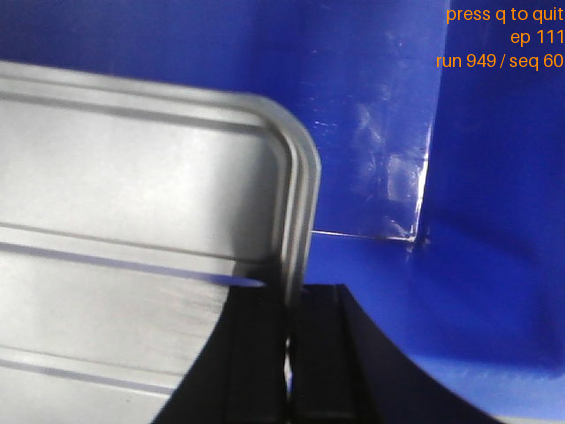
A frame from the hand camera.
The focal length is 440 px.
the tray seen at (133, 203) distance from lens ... 11.6 centimeters.
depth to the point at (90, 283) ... 12.4 centimeters.
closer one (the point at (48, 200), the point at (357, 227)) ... The point at (48, 200).
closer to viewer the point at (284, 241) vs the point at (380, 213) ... The point at (284, 241).
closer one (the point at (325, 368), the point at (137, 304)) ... The point at (325, 368).
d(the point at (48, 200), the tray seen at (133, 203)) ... 2.4 centimeters.
